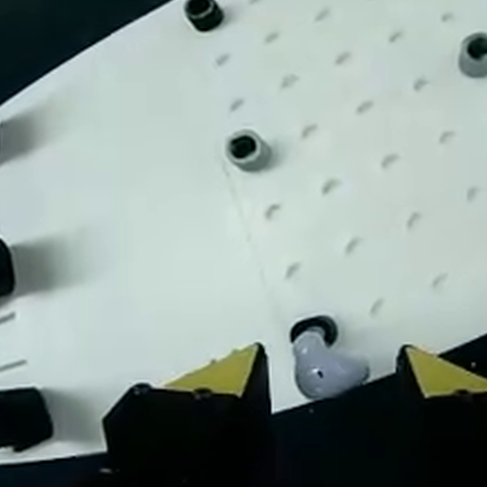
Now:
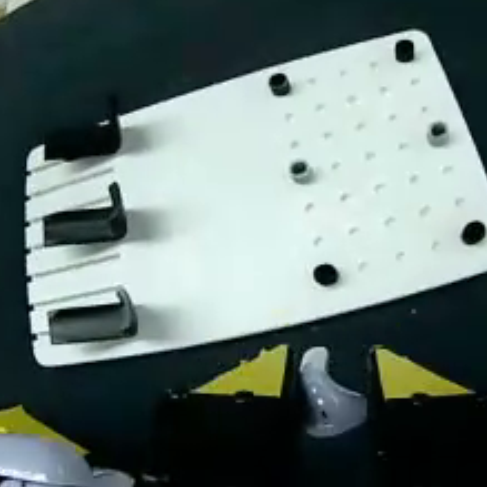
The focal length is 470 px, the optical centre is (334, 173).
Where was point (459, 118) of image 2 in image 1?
out of view
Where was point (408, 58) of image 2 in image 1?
out of view
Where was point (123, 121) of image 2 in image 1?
out of view
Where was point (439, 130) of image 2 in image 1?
[478, 48]
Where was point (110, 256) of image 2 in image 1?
[4, 318]
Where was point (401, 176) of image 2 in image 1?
[424, 137]
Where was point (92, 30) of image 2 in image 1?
out of view
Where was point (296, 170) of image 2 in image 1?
[241, 149]
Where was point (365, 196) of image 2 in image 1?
[367, 180]
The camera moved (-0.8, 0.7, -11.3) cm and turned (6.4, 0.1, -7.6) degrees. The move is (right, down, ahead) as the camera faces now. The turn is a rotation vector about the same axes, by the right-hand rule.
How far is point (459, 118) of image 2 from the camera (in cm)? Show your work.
Same point in image 1: out of view, so can't triangulate
Estimated depth ≈ 26.8 cm
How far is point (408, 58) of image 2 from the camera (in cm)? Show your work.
Same point in image 1: out of view, so can't triangulate
Estimated depth ≈ 28.2 cm
